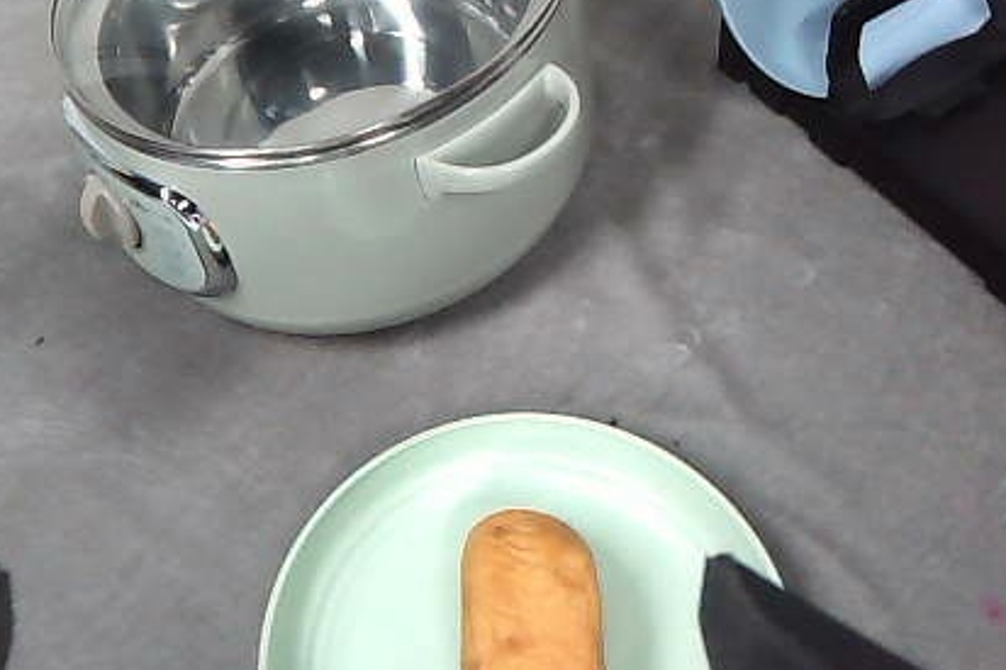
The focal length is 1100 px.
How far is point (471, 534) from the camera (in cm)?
43.4
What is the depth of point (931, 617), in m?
0.413
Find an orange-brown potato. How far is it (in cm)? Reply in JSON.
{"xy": [534, 668], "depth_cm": 38.4}
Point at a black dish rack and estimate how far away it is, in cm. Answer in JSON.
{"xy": [987, 140], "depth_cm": 52.1}
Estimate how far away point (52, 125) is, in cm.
67.6
